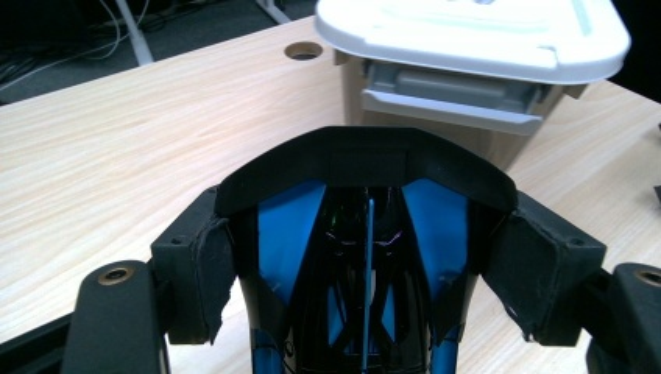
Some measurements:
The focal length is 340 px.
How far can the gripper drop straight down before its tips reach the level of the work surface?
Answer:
About 12.5 cm.
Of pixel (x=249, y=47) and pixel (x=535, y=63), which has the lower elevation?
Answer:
Pixel (x=249, y=47).
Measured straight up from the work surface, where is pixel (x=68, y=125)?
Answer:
About 0.0 cm.
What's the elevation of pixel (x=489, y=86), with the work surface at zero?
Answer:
About 11.3 cm.
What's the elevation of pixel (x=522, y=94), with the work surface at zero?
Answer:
About 11.2 cm.
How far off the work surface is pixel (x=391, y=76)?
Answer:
About 11.2 cm.
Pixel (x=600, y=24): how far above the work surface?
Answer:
About 13.6 cm.
